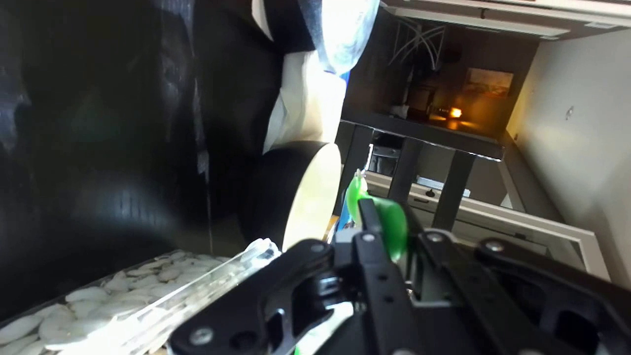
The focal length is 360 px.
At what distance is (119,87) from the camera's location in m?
0.171

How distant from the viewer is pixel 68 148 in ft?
0.511

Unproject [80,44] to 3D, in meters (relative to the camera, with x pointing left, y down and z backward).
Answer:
(0.097, -0.056, -0.148)

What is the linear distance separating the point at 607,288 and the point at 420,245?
0.052 m

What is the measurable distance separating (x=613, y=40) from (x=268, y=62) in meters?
4.325

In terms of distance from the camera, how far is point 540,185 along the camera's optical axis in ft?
13.176

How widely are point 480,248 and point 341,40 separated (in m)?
0.223

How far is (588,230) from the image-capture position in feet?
9.127

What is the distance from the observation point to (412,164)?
937 mm

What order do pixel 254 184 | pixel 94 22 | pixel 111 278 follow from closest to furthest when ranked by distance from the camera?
pixel 94 22 < pixel 111 278 < pixel 254 184

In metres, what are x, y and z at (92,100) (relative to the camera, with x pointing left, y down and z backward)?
(0.100, -0.035, -0.160)

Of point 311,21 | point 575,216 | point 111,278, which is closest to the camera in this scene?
point 111,278

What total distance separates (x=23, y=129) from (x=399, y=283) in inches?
5.78

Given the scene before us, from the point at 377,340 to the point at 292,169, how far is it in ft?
0.607

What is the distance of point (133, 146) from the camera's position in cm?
18.8

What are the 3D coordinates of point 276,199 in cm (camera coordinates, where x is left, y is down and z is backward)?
(2.8, 1.3, -24.1)

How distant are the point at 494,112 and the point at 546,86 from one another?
2.482 feet

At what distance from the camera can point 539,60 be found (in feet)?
17.076

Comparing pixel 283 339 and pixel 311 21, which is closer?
pixel 283 339

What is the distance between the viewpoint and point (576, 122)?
11.880ft

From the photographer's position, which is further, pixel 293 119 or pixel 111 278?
pixel 293 119

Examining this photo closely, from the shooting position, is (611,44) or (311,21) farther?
(611,44)

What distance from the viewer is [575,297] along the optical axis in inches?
3.87
